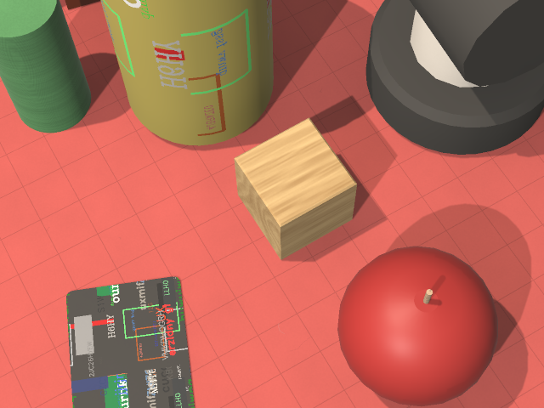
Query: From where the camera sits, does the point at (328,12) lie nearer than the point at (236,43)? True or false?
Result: False
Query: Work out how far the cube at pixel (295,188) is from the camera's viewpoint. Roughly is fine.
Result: 18 inches
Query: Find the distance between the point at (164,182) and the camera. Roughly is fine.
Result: 19 inches
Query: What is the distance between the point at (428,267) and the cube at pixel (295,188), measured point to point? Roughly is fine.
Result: 3 inches
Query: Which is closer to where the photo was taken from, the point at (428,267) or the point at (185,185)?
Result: The point at (428,267)
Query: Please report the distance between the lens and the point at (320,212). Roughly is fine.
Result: 18 inches
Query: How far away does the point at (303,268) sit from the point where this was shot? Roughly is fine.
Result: 19 inches
